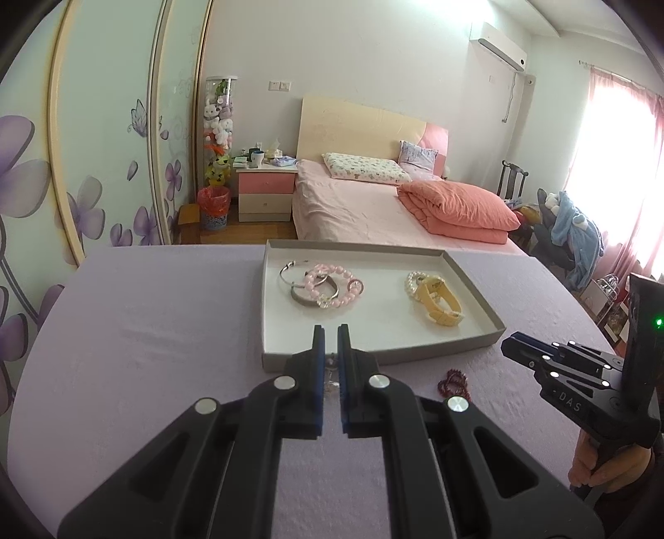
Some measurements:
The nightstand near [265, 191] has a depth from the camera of 1.86 meters.
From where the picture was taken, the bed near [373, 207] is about 1.47 meters away.
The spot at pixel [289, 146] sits 2.00 meters from the camera.
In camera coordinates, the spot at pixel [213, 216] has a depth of 1.72 meters.
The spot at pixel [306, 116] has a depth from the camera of 1.82 meters.
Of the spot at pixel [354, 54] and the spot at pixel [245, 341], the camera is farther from the spot at pixel [354, 54].
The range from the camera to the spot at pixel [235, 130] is 1.79 meters.
